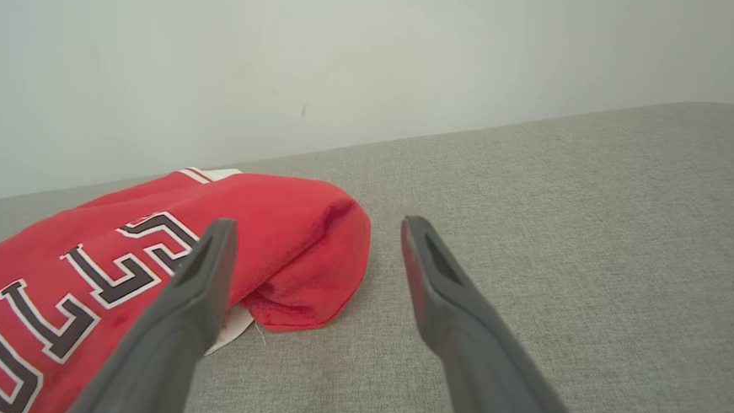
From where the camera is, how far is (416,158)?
37.2cm

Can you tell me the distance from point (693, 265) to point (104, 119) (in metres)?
0.686

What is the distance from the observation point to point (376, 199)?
1.022 ft

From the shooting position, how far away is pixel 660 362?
0.574 ft

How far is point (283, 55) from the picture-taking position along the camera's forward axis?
0.536 m

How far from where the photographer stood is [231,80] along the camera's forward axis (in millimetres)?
552

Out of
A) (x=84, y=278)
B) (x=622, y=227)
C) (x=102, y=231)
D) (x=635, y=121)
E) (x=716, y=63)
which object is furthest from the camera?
(x=716, y=63)

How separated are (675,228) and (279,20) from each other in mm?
467

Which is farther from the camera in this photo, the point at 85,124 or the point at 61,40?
the point at 85,124

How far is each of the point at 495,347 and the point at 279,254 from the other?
14.3 cm

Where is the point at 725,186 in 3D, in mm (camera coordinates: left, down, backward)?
(-230, -13, -273)

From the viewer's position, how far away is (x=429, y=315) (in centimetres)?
8.6

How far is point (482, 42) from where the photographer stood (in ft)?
1.714

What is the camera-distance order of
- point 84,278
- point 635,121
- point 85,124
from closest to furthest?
point 84,278 < point 635,121 < point 85,124

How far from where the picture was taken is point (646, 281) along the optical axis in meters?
0.212

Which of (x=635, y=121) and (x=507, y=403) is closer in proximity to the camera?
(x=507, y=403)

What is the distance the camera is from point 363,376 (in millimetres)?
187

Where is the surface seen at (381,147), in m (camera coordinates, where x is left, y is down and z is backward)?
(-0.014, -0.059, -0.413)

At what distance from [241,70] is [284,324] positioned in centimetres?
43.4

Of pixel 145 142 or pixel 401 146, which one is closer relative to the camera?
pixel 401 146

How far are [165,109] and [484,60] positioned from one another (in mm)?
443

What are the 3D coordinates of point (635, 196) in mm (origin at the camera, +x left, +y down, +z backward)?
(-172, -6, -274)

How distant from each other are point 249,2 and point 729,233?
517 millimetres
